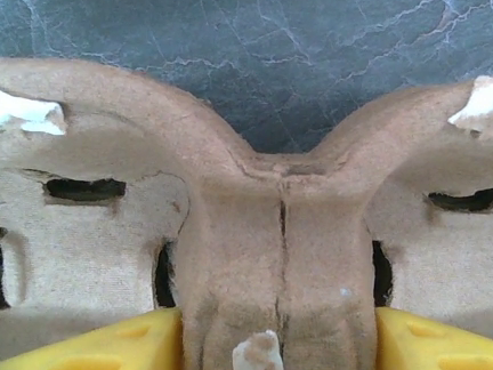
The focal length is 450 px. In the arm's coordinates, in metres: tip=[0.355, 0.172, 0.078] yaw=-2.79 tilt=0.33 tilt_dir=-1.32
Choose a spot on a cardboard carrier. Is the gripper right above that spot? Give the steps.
Cardboard carrier: at (280, 234)
Going straight down, the gripper lands at: (280, 329)
Offset right in the image ~ -0.001 m
Offset up in the image ~ 0.024 m
Image right, in the arm's axes = (cos(yaw), sin(yaw)) = (cos(-2.79), sin(-2.79)) = (-0.939, -0.344)
Image up, in the arm's axes = (-sin(yaw), cos(yaw)) = (0.344, -0.939)
Move = offset right * image right + offset up * image up = -0.001 * (-0.939, -0.344) + 0.024 * (0.344, -0.939) = (0.009, -0.022) m
New position = tip + move = (0.355, 0.172) + (0.009, -0.022) = (0.364, 0.150) m
Distance to move = sqrt(0.009**2 + (-0.022)**2) = 0.024 m
Lined up (within 0.02 m)? 0.024 >= 0.02, so no
